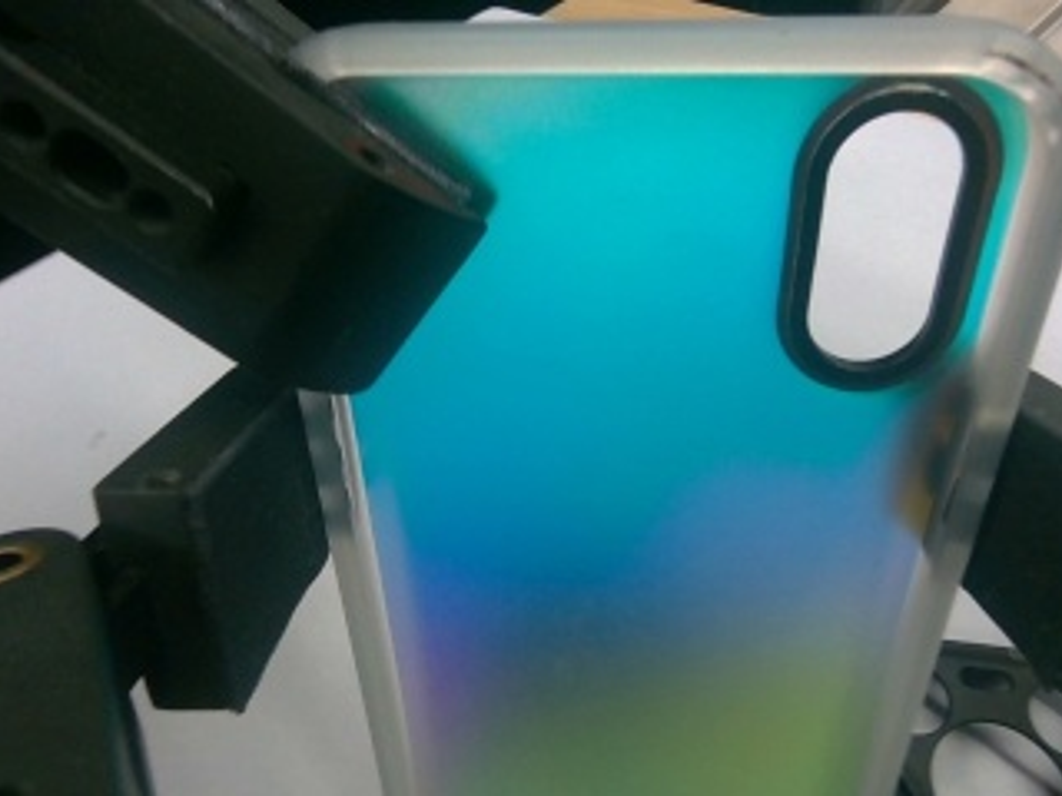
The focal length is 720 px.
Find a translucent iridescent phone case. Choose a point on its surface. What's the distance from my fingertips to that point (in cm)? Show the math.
Where the fingertips would meet: at (623, 439), depth ~ 11.2 cm
Translucent iridescent phone case: at (668, 492), depth ~ 8.4 cm
Ahead = object depth - fingertip depth = 8.4 - 11.2 = -2.8 cm
Right of the fingertips ~ 0.3 cm
Down from the fingertips ~ 0.4 cm
Total distance = sqrt(ahead**2 + right**2 + down**2) = sqrt((-2.8)**2 + 0.3**2 + 0.4**2) = 2.8 cm
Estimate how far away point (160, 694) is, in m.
0.072
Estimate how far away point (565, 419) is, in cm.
8.0
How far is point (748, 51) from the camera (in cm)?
6.3
